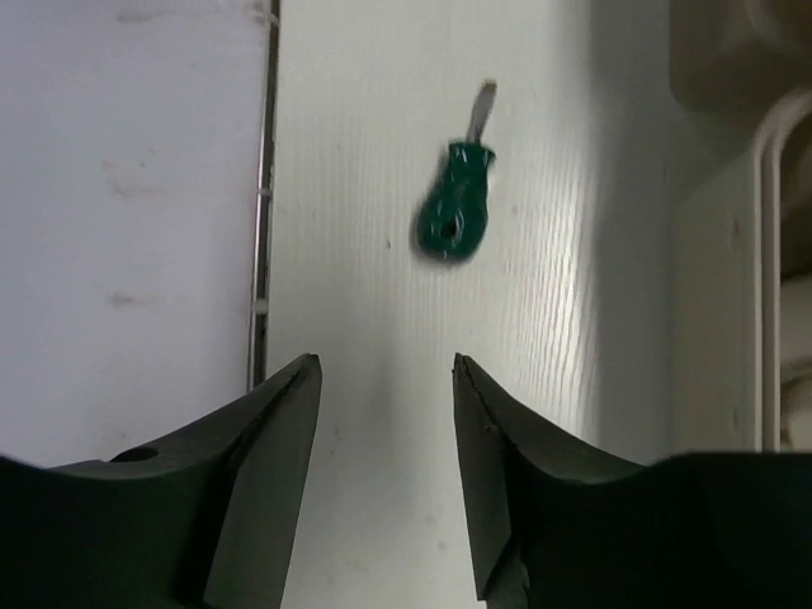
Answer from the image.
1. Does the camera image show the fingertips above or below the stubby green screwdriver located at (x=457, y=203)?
Below.
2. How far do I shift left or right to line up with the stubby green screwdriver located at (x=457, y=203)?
3 cm right.
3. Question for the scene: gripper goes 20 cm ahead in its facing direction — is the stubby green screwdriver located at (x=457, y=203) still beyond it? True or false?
False.
